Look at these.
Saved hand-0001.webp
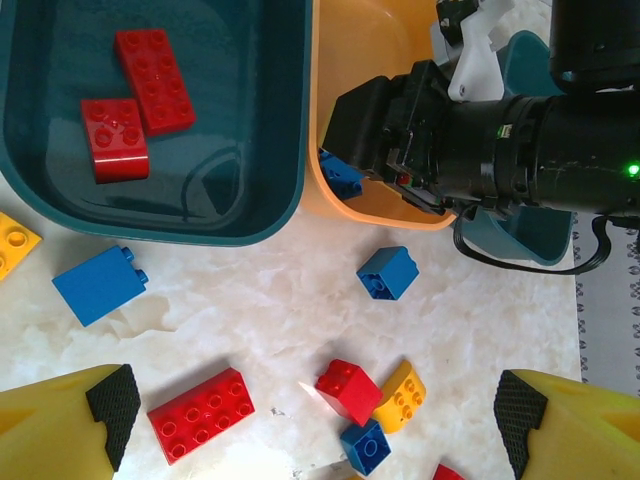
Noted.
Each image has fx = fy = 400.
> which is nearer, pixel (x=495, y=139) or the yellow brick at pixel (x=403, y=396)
Pixel (x=495, y=139)
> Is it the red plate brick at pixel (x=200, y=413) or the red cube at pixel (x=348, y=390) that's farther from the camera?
The red cube
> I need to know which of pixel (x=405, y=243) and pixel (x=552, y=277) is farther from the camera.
Pixel (x=552, y=277)
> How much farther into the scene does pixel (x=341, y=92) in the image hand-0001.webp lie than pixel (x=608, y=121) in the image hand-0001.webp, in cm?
19.7 cm
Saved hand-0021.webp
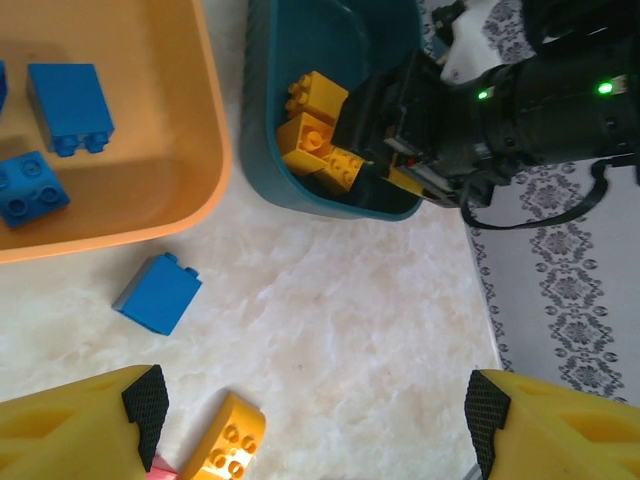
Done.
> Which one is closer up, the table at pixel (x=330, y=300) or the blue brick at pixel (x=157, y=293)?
The blue brick
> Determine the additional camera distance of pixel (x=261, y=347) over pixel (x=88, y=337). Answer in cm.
6.9 cm
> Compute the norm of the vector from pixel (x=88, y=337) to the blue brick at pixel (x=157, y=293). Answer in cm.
5.1 cm
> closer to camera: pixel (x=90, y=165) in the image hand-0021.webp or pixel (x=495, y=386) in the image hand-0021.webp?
Pixel (x=495, y=386) in the image hand-0021.webp
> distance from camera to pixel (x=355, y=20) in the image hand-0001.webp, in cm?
37.7 cm
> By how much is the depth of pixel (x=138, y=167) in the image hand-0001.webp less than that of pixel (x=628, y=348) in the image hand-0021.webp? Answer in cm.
20.9 cm
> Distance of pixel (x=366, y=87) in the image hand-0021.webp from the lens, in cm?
26.4 cm
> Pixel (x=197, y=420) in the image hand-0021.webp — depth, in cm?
26.7 cm
